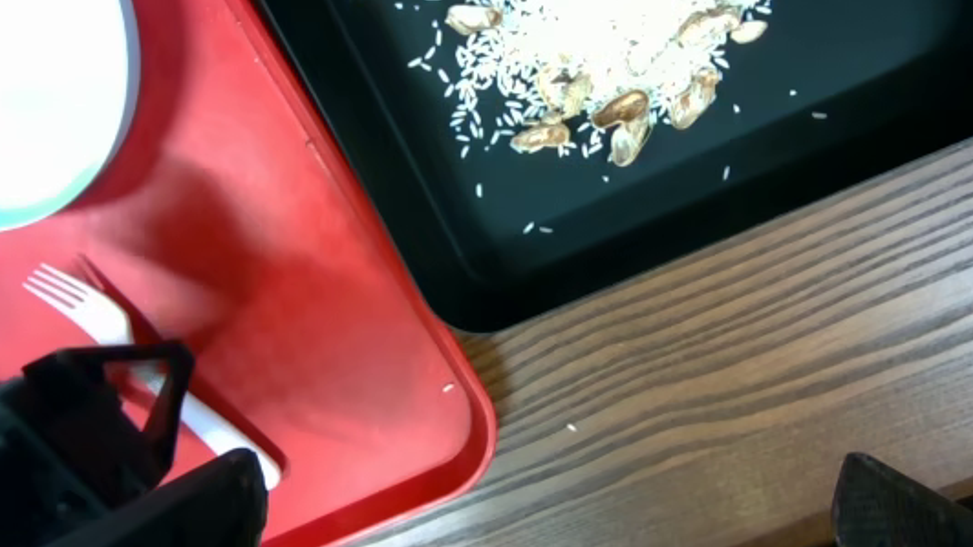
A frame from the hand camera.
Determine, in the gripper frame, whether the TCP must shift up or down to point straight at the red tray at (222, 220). down
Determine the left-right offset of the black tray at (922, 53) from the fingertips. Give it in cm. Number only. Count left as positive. -15.5
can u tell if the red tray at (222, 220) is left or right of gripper left
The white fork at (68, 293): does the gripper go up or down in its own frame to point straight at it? down
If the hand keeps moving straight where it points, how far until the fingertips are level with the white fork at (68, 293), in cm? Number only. 19.3
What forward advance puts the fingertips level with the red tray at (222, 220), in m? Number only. 0.197
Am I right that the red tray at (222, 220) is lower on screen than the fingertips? nope
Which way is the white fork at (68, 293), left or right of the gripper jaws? left
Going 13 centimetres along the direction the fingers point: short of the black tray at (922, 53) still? yep
